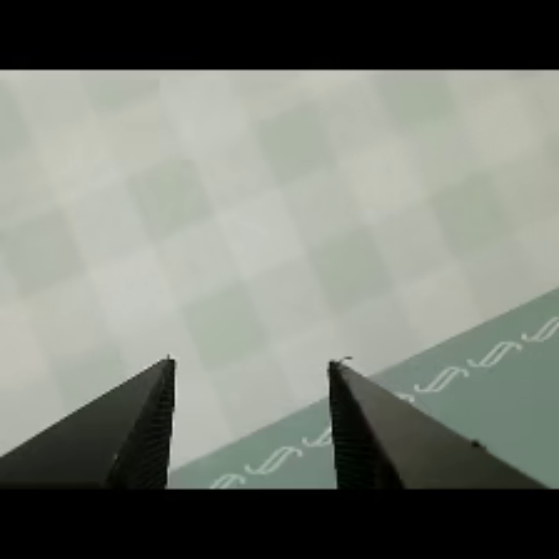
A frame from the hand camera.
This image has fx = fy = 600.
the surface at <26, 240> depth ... 33.4cm
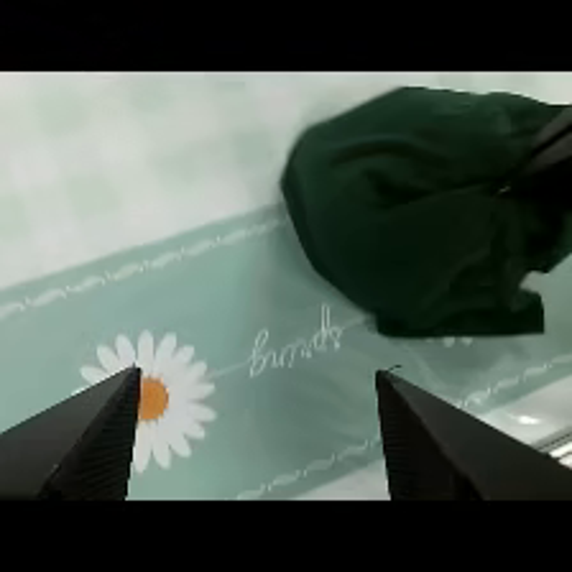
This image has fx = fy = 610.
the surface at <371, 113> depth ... 58.5cm
